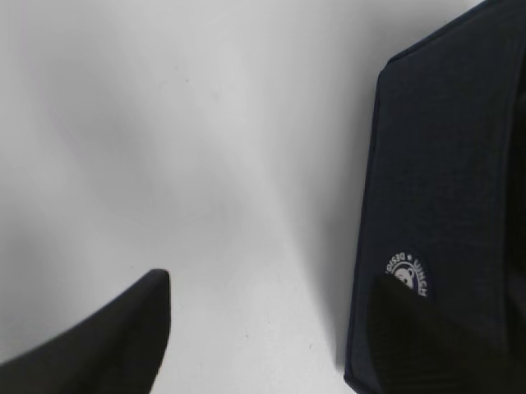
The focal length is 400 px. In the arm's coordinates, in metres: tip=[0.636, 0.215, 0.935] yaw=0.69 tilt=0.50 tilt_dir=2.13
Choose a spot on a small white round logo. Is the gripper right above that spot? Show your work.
Small white round logo: at (404, 266)
Where the gripper would land: (250, 264)
Gap right in the picture: about 0.086 m
Gap up in the picture: about 0.003 m
Picture right, in the arm's axes = (cos(yaw), sin(yaw)) = (cos(0.69), sin(0.69)) = (0.771, 0.637)
Picture up, in the arm's axes = (-sin(yaw), cos(yaw)) = (-0.637, 0.771)
Move = gap right * picture right + gap up * picture up = 0.086 * (0.771, 0.637) + 0.003 * (-0.637, 0.771) = (0.064, 0.057) m
Target = tip + move = (0.636, 0.215) + (0.064, 0.057) = (0.700, 0.272) m
Distance to move = sqrt(0.064^2 + 0.057^2) = 0.086 m
Lined up (within 0.02 m)? 0.086 >= 0.02, so no
